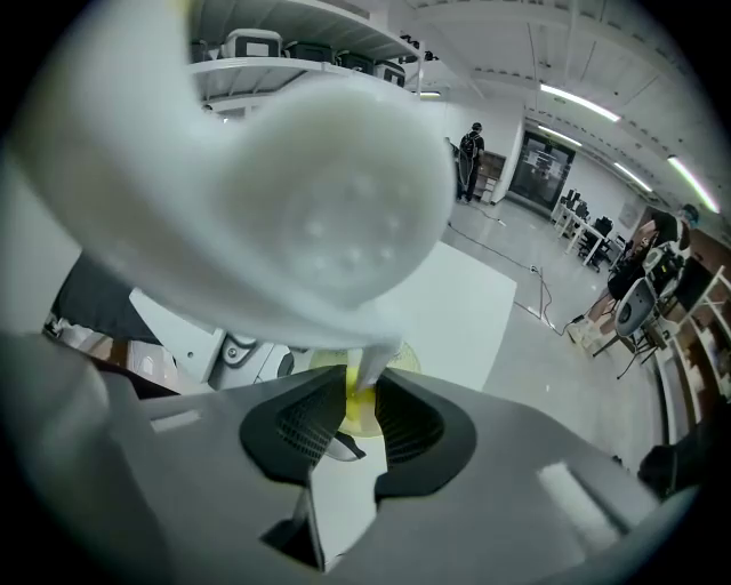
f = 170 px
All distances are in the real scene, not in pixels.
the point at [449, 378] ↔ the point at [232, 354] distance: 24.2 centimeters
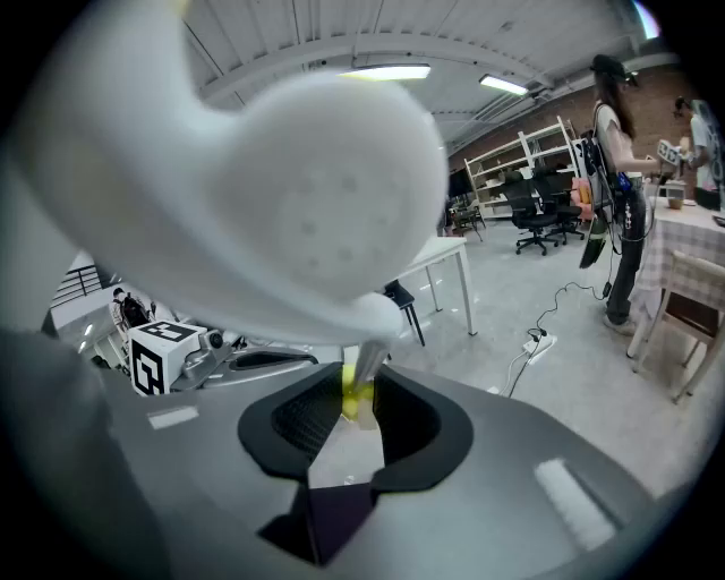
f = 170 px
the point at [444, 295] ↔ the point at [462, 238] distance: 105.6 centimeters
